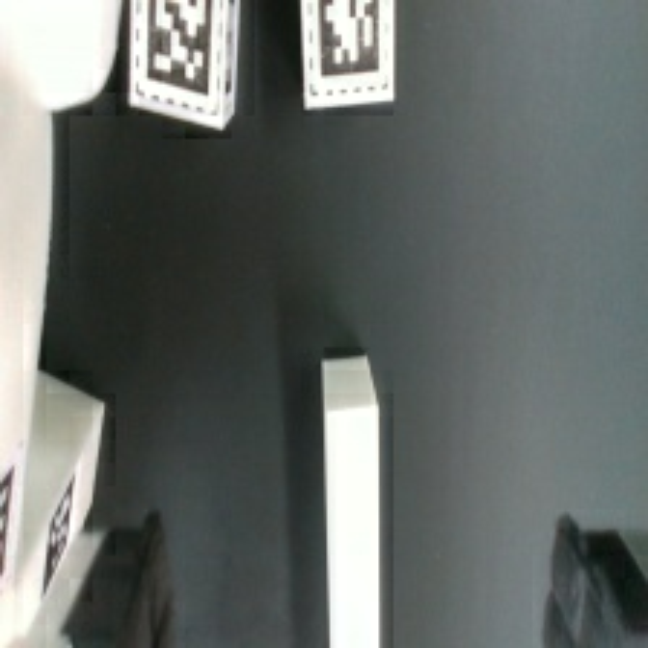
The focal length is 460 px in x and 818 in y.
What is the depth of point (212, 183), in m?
0.189
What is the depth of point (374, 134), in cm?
19.0
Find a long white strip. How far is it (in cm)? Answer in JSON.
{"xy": [351, 429], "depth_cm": 18.1}
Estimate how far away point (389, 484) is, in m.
0.221
